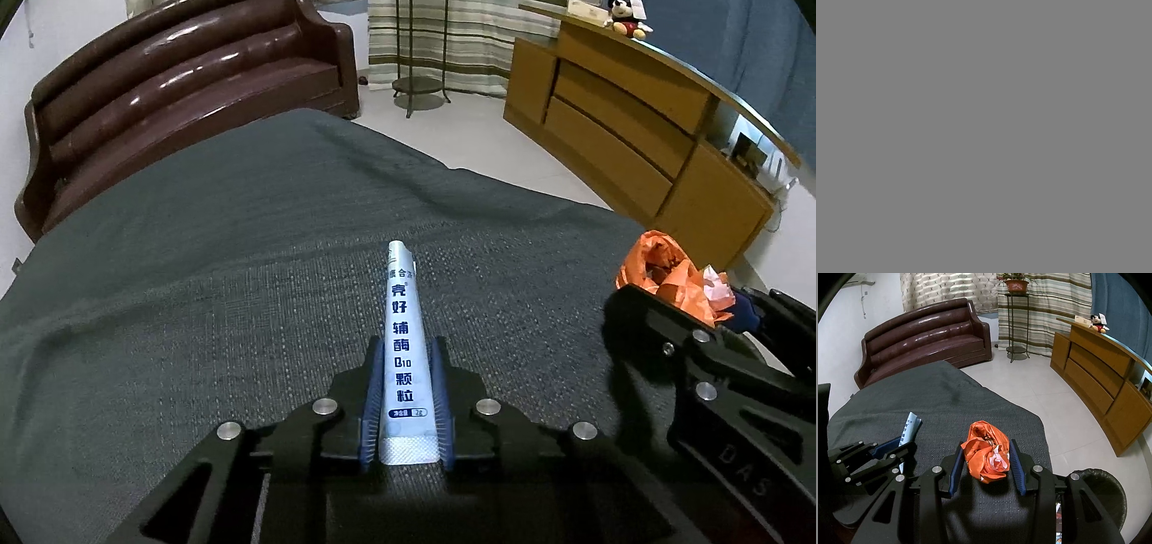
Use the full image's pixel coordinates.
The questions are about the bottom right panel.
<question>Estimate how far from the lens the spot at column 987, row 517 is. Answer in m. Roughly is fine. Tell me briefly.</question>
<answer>It's roughly 0.10m from the lens.</answer>
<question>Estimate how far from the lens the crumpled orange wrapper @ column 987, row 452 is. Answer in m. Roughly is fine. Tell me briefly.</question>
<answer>It's roughly 0.09m from the lens.</answer>
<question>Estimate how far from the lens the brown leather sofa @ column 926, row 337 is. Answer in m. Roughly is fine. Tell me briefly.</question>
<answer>It's roughly 1.44m from the lens.</answer>
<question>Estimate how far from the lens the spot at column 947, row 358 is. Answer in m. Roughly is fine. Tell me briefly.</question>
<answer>It's roughly 1.40m from the lens.</answer>
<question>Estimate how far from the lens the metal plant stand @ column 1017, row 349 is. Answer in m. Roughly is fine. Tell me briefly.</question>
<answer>It's roughly 1.57m from the lens.</answer>
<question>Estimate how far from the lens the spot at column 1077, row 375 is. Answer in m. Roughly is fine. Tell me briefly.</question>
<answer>It's roughly 0.98m from the lens.</answer>
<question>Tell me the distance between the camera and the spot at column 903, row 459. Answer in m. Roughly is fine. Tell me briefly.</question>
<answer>Roughly 0.12m from the viewpoint.</answer>
